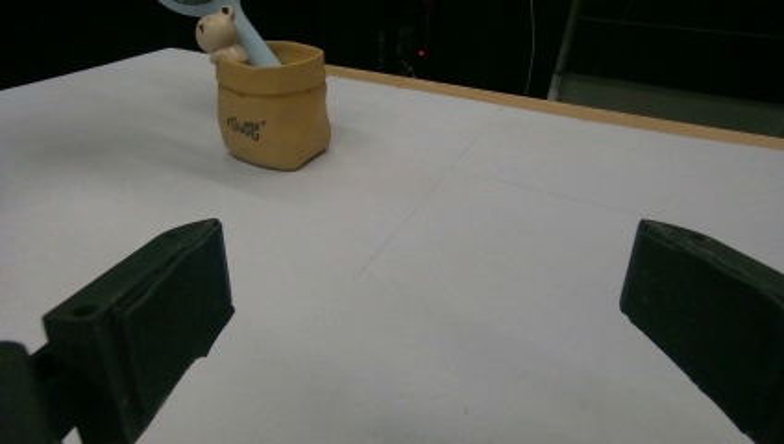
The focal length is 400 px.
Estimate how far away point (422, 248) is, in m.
0.228
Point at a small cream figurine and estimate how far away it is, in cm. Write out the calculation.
Pixel: (217, 32)
Opposite edges: (198, 45), (235, 34)
Apparent span = √((235 − 198)² + (45 − 34)²) = 39 px
Real span ≈ 2.6 cm
Distance from the camera = focal length × real span / apparent span = 400 × 2.6 / 39 = 26.7 cm
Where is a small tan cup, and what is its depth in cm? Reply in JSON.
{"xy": [276, 132], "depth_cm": 28.1}
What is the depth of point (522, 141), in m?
0.341
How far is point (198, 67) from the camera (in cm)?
52.6
